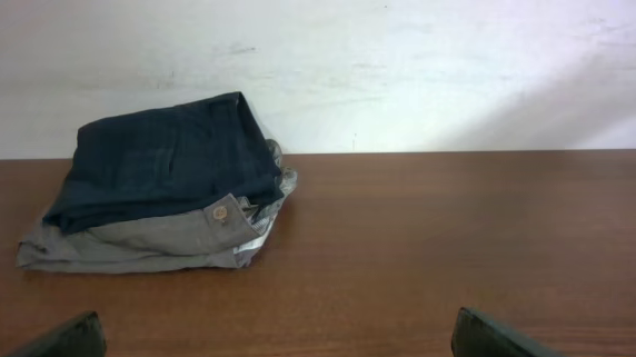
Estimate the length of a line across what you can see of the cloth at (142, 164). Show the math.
Real size: about 24.1 cm
Edge pixels: (68, 174), (267, 148)
Apparent size = sqrt((267 - 68)^2 + (174 - 148)^2) = 201 px
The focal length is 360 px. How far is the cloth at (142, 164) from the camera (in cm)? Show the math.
Depth = focal length * real size / apparent size = 360 * 24.1 / 201 = 43.2 cm
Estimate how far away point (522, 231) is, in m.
0.423
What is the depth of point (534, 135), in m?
0.621
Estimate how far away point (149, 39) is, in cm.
53.3
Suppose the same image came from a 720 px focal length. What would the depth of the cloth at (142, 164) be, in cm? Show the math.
Depth = focal length * real size / apparent size = 720 * 24.1 / 201 = 86.3 cm
